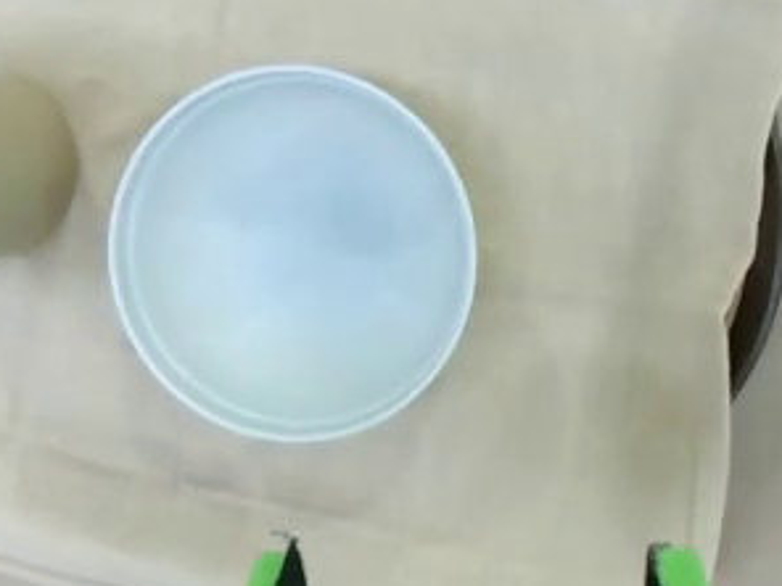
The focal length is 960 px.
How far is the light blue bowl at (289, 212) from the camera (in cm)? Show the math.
Real size ≈ 13.2 cm
Edge pixels: (293, 67), (293, 439)
Size in pixels = 439 - 67 = 372 px
Depth = focal length * real size / size in pixels = 960 * 13.2 / 372 = 34.1 cm
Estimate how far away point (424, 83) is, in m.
0.327
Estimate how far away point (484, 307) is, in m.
0.338
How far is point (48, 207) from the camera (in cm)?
34.3
